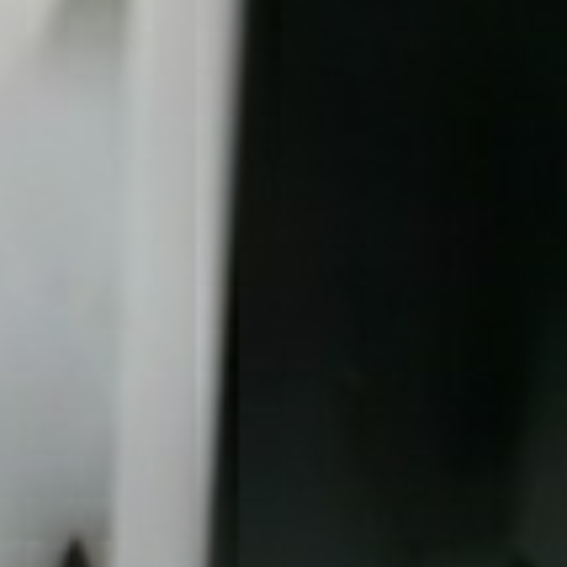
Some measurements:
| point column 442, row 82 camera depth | 91 millimetres |
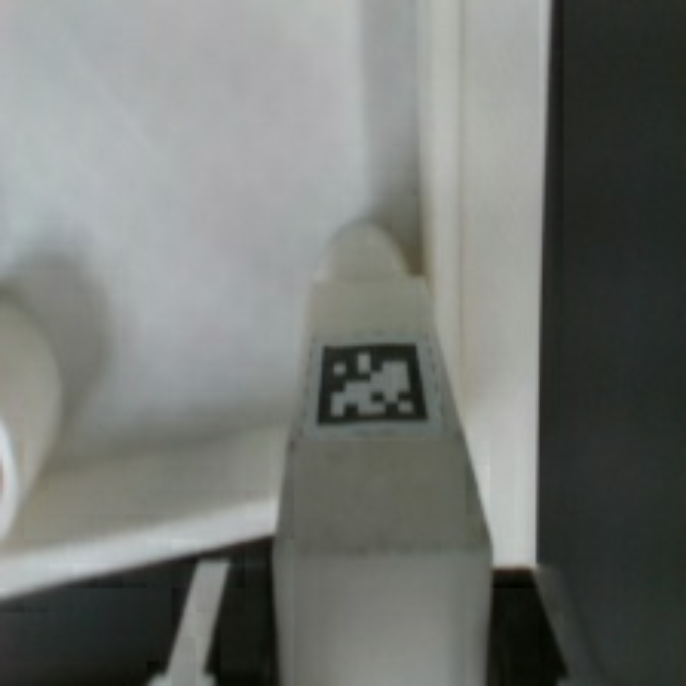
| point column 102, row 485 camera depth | 155 millimetres |
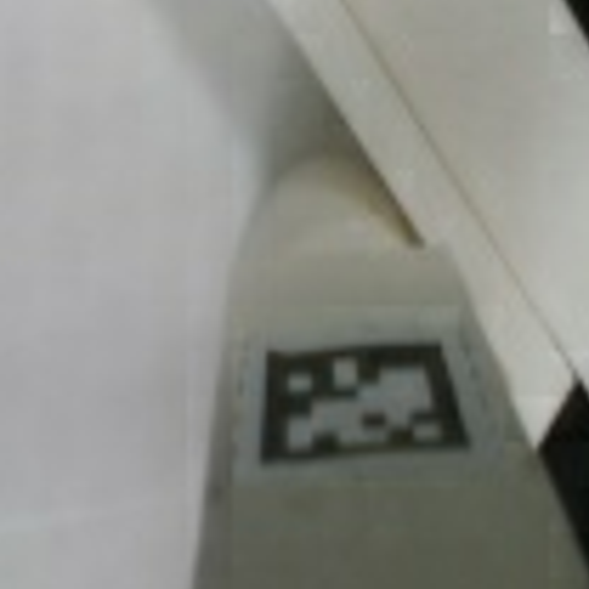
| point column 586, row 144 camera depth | 123 millimetres |
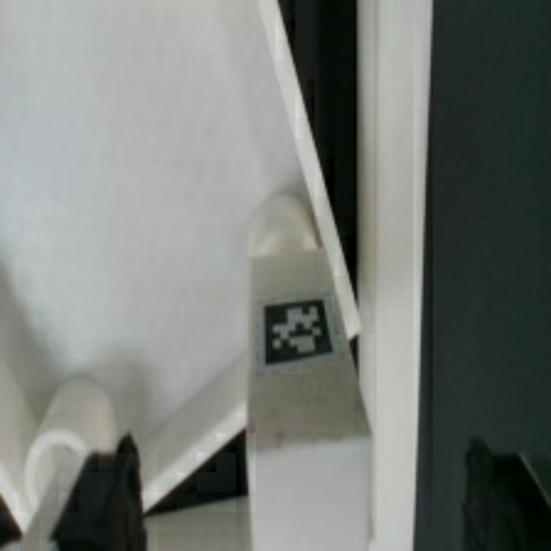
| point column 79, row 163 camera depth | 167 millimetres |
